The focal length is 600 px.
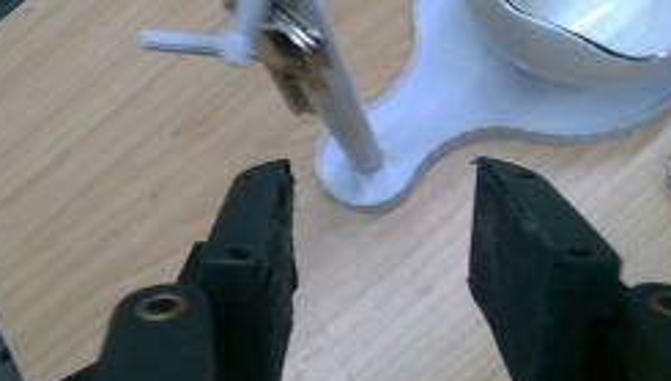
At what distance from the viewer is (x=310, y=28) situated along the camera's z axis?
179 mm

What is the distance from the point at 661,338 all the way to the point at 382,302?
0.868 ft

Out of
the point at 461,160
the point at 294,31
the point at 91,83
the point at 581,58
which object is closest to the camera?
the point at 294,31

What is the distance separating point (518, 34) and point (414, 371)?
6.89 inches

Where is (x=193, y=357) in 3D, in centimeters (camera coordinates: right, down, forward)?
(-1.5, 1.7, 6.2)

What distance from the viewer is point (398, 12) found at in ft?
1.227

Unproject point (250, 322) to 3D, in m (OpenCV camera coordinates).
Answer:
(-0.011, 0.016, 0.074)

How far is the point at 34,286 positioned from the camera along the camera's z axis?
1.226 ft

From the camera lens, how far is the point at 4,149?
0.409 meters

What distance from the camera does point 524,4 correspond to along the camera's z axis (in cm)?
33.8

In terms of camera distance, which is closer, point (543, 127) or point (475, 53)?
point (543, 127)

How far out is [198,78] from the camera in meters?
0.392

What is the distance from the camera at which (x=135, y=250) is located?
36.6 cm

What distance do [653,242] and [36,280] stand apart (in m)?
0.359

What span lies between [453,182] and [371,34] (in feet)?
0.362

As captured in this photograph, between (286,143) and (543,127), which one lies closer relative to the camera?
(543,127)

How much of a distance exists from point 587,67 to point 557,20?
75 mm

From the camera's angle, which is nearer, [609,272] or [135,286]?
[609,272]

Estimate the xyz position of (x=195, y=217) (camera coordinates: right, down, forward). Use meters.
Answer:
(-0.086, 0.017, 0.363)

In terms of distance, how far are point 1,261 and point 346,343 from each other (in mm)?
236

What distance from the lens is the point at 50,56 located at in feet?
1.392

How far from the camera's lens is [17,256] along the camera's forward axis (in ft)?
1.256

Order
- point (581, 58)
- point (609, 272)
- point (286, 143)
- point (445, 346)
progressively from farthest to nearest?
1. point (286, 143)
2. point (445, 346)
3. point (581, 58)
4. point (609, 272)
